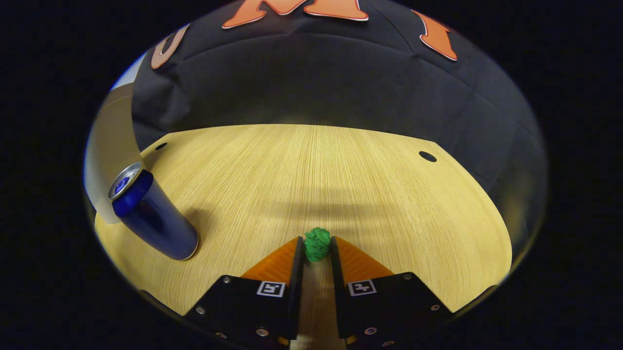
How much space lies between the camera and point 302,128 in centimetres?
40.9

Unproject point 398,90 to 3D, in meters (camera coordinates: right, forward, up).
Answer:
(0.233, 0.303, 0.271)

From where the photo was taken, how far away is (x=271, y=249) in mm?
144

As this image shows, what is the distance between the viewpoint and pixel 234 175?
0.24 metres

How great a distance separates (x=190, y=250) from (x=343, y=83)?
1.518 feet

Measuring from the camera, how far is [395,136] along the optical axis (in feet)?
1.36

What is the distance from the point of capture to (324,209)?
19.4 cm

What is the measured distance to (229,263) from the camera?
12.2 centimetres

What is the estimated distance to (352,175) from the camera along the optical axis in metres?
0.26

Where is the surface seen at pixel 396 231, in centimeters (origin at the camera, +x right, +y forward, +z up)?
(10.7, 16.6, -7.5)

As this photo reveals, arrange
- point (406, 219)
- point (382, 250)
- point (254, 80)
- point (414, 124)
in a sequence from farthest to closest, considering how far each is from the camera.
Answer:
1. point (414, 124)
2. point (254, 80)
3. point (406, 219)
4. point (382, 250)

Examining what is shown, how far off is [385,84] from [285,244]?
44.1 centimetres

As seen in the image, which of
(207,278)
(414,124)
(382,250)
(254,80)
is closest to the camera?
(207,278)

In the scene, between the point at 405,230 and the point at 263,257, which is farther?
the point at 405,230

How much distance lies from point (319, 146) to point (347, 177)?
0.12 meters

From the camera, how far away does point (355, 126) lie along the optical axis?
0.43 m

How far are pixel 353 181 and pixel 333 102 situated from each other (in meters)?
0.27

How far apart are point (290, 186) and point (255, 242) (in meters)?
0.11

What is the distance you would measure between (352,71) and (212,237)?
45.6 centimetres

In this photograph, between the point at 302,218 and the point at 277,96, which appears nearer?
the point at 302,218

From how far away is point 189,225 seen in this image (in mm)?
124

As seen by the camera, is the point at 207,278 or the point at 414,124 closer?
the point at 207,278

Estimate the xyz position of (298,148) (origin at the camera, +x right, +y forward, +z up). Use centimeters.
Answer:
(-2.8, 32.0, 7.4)
